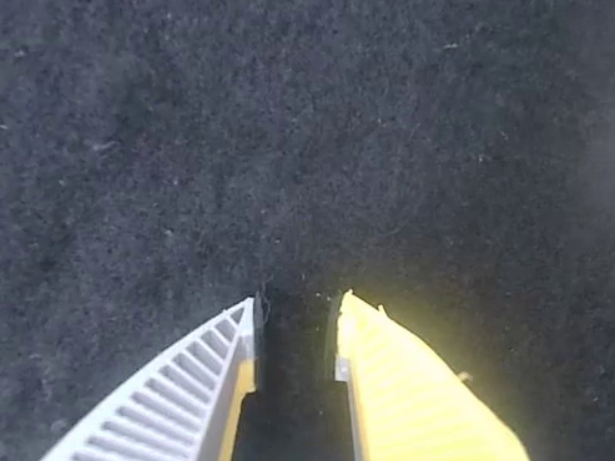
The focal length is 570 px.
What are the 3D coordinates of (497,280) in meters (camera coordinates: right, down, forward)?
(0.043, 0.011, 0.128)

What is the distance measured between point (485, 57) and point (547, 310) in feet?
0.192

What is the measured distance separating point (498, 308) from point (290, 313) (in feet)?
0.155

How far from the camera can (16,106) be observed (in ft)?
0.389

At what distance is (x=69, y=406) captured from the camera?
121 mm

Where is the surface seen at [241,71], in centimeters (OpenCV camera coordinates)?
(-1.4, -3.4, 12.2)

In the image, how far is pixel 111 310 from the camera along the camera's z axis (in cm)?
12.1

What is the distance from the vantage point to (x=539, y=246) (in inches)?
5.04

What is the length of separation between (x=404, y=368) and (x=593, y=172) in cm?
6.8

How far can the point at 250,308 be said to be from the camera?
0.119 m

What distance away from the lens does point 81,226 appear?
0.120 meters

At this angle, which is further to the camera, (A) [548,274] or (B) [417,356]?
(A) [548,274]

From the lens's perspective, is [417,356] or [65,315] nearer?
[417,356]

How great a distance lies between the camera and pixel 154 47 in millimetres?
120

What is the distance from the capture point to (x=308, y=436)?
0.126 meters

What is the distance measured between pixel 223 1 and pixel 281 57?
1.7 cm

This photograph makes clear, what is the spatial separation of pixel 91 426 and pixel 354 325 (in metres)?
0.049

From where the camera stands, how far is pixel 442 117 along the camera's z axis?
125 mm

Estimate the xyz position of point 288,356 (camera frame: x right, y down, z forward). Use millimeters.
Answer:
(-4, 28, 125)

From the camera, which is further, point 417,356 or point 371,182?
point 371,182

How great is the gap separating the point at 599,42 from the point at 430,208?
5.3 cm
